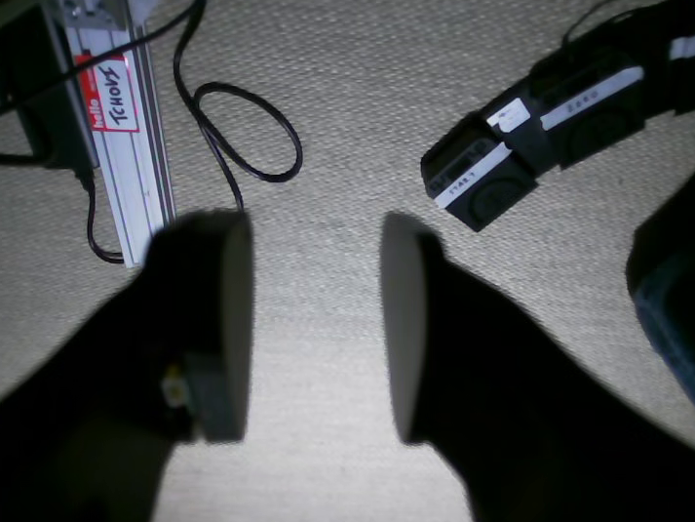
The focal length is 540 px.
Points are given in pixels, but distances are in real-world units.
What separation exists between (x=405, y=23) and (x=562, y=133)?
8.39 inches

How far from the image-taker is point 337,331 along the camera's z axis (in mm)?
854

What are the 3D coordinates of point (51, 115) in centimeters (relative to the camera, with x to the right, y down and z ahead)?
(-30.6, -14.9, 54.1)

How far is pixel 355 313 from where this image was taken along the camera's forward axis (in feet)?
2.741

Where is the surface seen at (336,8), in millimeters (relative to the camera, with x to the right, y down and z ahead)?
(-13, -264, 577)

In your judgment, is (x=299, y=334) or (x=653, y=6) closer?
(x=653, y=6)

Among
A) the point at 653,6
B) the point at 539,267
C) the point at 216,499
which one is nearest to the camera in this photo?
the point at 653,6

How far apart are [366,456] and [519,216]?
601mm

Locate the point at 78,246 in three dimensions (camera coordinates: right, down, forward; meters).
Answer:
(-0.401, -0.022, 0.774)

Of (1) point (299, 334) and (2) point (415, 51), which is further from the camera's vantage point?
(1) point (299, 334)

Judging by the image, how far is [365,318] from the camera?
84.2cm

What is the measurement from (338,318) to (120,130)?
0.425 meters

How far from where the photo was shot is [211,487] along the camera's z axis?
1132 millimetres

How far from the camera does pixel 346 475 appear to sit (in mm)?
1126

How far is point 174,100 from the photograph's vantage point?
620mm

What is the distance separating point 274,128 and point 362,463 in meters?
0.749

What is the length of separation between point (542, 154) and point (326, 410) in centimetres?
58.6

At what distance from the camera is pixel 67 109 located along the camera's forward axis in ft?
1.785

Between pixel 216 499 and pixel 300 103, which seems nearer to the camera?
pixel 300 103

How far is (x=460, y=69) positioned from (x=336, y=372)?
52.1 centimetres

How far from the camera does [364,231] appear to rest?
74.4 cm

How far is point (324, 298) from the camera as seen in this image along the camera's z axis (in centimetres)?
81.2

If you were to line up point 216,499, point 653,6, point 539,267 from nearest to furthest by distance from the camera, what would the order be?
point 653,6, point 539,267, point 216,499
